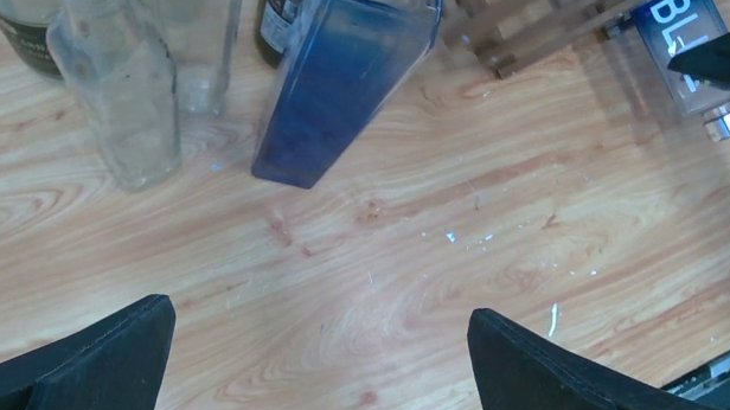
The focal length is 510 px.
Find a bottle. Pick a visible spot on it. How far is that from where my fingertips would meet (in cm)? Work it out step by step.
Where the fingertips would meet: at (318, 313), depth ≈ 14.9 cm
Bottle: at (107, 47), depth ≈ 23.4 cm
Forward = object depth − fingertip depth = 23.4 − 14.9 = 8.5 cm
Right of the fingertips ≈ -9.8 cm
Down from the fingertips ≈ -11.1 cm
Distance = √(forward² + right² + down²) = √(8.5² + (-9.8)² + (-11.1)²) = 17.1 cm
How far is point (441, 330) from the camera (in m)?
0.485
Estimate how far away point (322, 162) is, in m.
0.396
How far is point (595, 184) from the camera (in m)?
0.549
